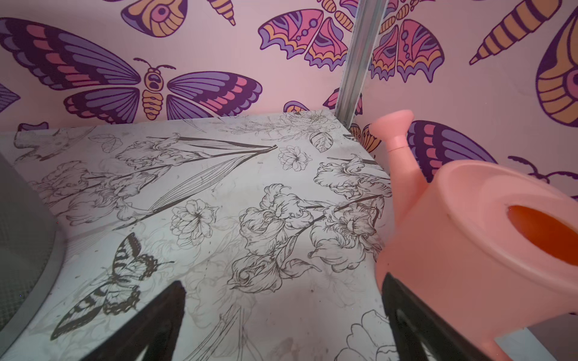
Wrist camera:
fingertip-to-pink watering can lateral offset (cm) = 10.8 right
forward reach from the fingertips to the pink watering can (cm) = 2.2
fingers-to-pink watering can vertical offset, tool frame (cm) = 0.4 up
